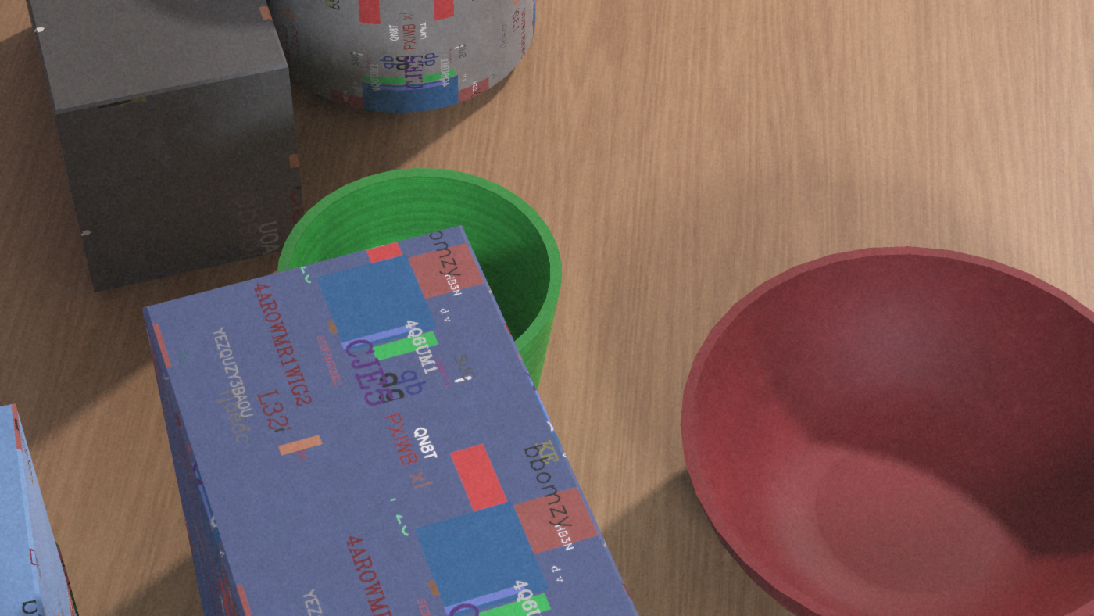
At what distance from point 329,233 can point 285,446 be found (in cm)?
21.6

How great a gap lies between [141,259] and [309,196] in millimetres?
60

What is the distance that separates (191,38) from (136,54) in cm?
1.6

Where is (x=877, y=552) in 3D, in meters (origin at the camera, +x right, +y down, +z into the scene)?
(0.091, 0.067, 0.602)

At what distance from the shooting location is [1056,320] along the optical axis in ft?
2.016

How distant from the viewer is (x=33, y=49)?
0.731m

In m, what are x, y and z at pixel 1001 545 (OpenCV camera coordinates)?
(0.126, 0.066, 0.604)

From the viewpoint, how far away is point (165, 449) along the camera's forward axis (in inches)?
24.65

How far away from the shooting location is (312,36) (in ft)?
2.267

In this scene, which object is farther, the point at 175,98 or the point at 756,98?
the point at 756,98

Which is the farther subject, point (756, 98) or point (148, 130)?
point (756, 98)

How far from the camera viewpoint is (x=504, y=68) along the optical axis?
71.3 centimetres

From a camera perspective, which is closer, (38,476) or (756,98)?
(38,476)

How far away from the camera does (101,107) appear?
607 mm

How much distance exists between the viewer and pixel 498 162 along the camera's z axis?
0.700 metres

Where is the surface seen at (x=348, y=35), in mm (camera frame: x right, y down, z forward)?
(-62, -85, 683)

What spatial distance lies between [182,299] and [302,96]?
34.2 centimetres

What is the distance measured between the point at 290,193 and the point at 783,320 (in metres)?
0.153

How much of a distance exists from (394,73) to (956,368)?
200 millimetres

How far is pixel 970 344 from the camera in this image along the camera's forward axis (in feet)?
2.064

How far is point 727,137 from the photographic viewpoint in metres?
0.709
